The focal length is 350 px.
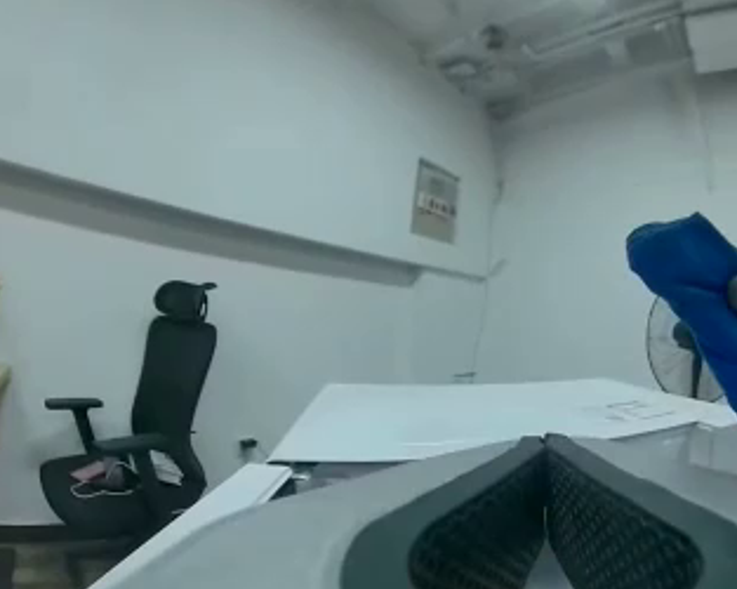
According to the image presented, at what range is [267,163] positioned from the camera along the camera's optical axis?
1.876 metres

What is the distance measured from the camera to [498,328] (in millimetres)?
2685

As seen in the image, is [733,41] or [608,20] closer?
[733,41]

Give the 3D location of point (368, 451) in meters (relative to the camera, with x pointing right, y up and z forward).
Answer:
(-0.005, -0.106, 0.247)

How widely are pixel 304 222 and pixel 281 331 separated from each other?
1.913ft

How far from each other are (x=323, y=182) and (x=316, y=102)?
46.2 centimetres

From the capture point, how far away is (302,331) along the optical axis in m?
2.114

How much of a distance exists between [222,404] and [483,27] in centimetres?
258.6

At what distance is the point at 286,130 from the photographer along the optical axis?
191.5 cm

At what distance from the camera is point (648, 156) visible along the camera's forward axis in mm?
1796

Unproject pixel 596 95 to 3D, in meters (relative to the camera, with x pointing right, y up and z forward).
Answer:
(1.656, 1.606, 2.137)

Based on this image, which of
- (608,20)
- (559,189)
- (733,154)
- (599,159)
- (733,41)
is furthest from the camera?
(559,189)

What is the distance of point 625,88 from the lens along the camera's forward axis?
1942 mm

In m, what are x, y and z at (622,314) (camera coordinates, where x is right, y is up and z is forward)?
(1.594, -0.164, 1.896)

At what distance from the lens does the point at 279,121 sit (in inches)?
74.39

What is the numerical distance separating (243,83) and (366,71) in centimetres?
80.7

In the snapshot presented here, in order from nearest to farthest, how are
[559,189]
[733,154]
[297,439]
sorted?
[297,439]
[733,154]
[559,189]

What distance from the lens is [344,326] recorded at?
2.255 m

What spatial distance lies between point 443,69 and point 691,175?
80.20 inches

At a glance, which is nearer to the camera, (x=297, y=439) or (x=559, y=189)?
(x=297, y=439)

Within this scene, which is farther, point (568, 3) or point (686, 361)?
point (568, 3)

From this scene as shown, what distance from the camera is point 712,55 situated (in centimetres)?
120.0

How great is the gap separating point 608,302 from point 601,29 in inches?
76.22
